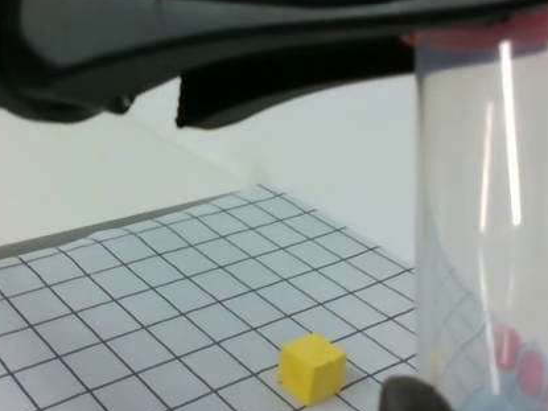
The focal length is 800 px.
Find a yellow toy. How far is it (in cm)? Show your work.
Position in the image: (310, 370)
Edge pixels: (290, 393), (330, 344)
Size in pixels = √((330 - 290)² + (393 - 344)²) = 63 px
Real size ≈ 4.6 cm
Distance from the camera = focal length × real size / size in pixels = 800 × 4.6 / 63 = 58.4 cm
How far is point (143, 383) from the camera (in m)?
0.579
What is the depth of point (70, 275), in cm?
69.6
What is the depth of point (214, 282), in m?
0.703
